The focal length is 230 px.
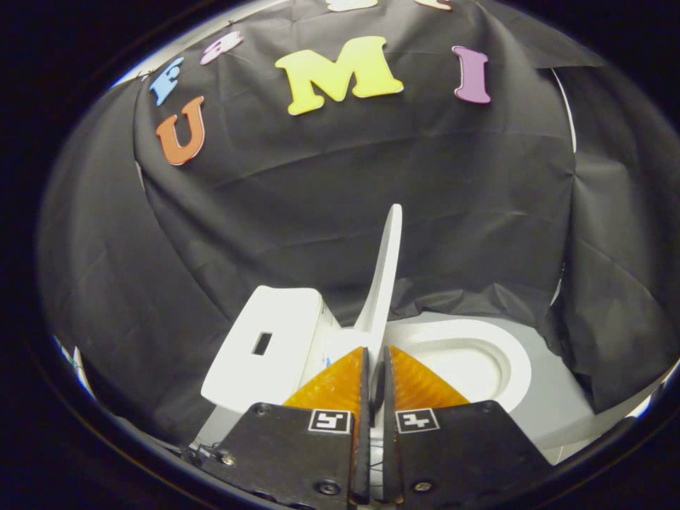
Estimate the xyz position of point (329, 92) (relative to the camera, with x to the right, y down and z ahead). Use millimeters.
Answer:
(-73, -644, 592)

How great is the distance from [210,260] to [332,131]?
1014 millimetres

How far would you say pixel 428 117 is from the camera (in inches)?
23.80

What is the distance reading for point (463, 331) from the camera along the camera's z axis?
0.52 m

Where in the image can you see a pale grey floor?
(557, 414)

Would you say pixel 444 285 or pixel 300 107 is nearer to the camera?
pixel 300 107

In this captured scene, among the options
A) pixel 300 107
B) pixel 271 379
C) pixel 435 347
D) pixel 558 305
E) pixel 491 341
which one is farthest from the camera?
pixel 558 305

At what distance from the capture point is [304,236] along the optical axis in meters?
1.02

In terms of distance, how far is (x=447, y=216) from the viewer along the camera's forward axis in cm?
84.6

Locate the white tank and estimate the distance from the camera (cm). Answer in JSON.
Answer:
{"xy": [269, 348], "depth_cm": 39.7}

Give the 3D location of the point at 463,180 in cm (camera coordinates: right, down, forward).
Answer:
(45.7, -33.4, 73.2)

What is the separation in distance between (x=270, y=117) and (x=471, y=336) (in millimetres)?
1078

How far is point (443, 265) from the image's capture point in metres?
1.00

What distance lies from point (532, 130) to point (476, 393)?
1000 mm

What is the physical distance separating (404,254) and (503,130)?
30.00 inches

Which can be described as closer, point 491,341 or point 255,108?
point 491,341

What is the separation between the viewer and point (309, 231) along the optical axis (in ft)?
3.27

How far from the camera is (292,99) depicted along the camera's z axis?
629mm

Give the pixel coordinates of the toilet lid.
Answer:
(387, 272)

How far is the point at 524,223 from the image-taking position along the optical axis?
705mm

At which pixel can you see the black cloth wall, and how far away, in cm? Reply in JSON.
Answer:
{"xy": [358, 190], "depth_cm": 84.5}

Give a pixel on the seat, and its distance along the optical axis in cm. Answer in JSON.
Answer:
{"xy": [510, 367], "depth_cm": 36.2}
